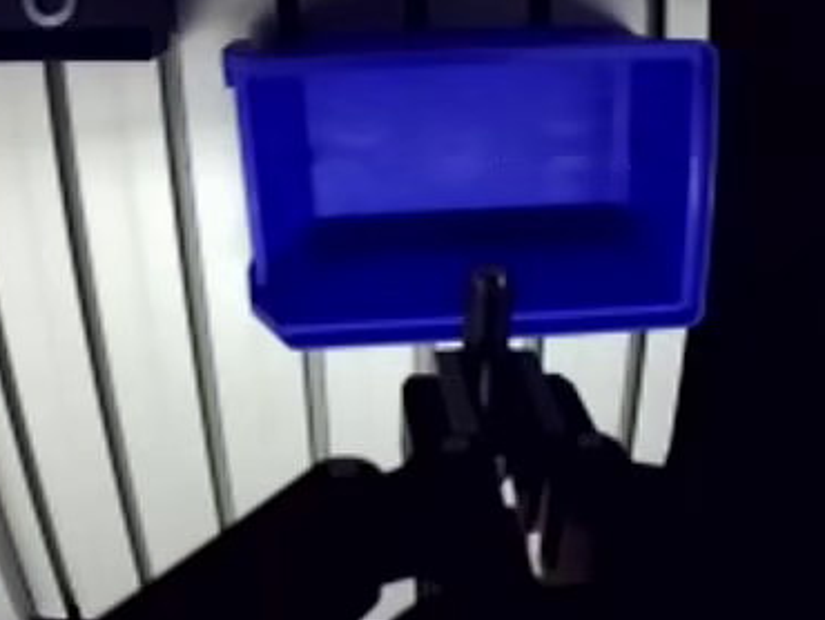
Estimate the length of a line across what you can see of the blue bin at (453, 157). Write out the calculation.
Actual size ≈ 17.0 cm
Opposite edges: (247, 196), (711, 182)
Size in pixels = √((711 - 247)² + (196 - 182)²) = 464 px
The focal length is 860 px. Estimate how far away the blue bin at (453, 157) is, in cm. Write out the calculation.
Distance from the camera = focal length × actual size / size in pixels = 860 × 17.0 / 464 = 31.5 cm
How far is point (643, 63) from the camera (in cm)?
30.9
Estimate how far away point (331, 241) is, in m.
0.354
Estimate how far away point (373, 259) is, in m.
0.344
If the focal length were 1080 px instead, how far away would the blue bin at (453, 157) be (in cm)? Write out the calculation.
Distance from the camera = focal length × actual size / size in pixels = 1080 × 17.0 / 464 = 39.6 cm
